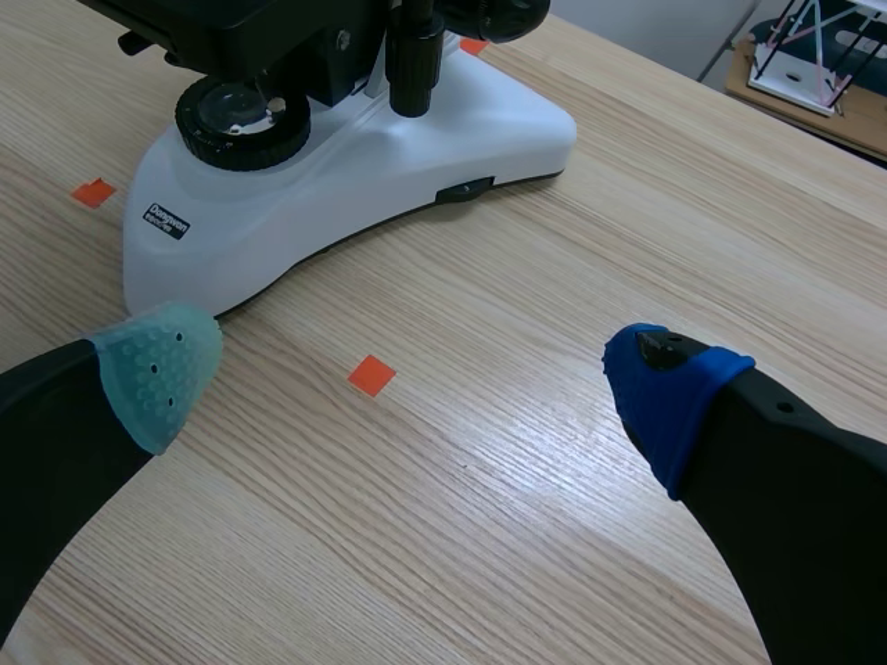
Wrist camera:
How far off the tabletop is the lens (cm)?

27.9 cm

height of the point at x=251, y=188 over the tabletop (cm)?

6.8 cm

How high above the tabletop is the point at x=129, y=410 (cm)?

18.3 cm

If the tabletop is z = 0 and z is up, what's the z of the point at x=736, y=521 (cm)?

19.6 cm

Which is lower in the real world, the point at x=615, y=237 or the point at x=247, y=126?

The point at x=615, y=237

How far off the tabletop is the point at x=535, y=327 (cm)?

0.0 cm

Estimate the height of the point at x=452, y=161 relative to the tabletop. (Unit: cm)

4.2 cm

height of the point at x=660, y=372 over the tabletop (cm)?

19.4 cm

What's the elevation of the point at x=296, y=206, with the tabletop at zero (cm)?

5.7 cm

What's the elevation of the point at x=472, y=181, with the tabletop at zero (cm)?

2.1 cm

